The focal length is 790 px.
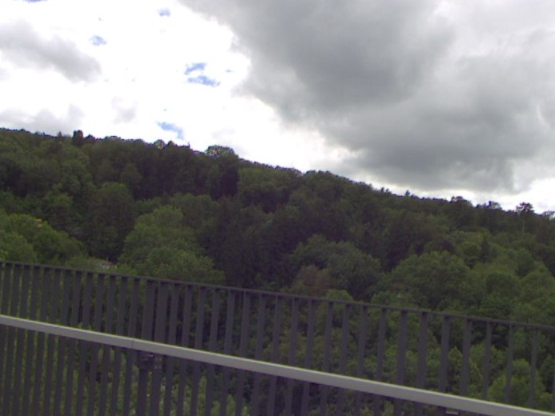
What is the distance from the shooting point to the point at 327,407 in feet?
14.7

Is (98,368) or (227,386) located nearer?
(227,386)

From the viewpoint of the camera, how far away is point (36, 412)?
5804 mm

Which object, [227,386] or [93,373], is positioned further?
[93,373]

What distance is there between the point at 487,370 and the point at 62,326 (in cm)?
319

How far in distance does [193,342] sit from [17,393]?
1.68 metres

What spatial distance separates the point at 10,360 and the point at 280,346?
248 centimetres

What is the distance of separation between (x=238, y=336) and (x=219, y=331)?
146 mm

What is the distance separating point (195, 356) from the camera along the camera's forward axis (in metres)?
4.86

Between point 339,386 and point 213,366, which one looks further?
point 213,366

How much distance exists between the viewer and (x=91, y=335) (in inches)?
214

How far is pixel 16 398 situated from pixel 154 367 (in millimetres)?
1401

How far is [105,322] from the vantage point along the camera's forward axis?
18.2 ft

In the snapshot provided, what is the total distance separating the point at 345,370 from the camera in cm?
445

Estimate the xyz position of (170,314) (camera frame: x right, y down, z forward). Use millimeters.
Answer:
(-710, 682, 5210)

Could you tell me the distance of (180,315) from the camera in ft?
17.2

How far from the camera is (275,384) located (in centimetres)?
475

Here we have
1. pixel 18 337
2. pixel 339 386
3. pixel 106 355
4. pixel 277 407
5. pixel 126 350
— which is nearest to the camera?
pixel 339 386

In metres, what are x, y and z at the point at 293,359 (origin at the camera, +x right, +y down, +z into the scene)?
(0.09, 0.87, 4.64)

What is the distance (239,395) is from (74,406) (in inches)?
63.1

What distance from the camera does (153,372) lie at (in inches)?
205

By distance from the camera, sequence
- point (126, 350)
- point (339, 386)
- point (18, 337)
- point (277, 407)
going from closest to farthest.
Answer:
point (339, 386), point (277, 407), point (126, 350), point (18, 337)

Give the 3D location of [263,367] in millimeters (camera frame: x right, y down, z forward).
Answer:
(-87, 903, 4560)
